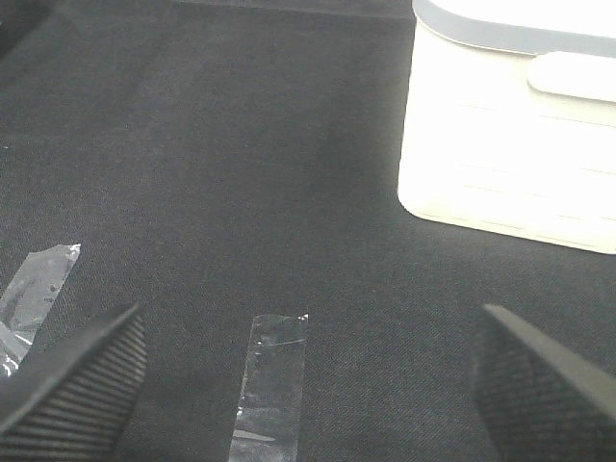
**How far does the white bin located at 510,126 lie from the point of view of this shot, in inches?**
13.3 inches

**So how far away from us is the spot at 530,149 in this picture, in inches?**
13.7 inches

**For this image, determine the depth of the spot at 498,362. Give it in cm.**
10.6 centimeters

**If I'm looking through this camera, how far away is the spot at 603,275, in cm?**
41.3 centimeters

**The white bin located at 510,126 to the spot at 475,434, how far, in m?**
0.213 meters

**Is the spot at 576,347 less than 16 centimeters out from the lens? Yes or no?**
no

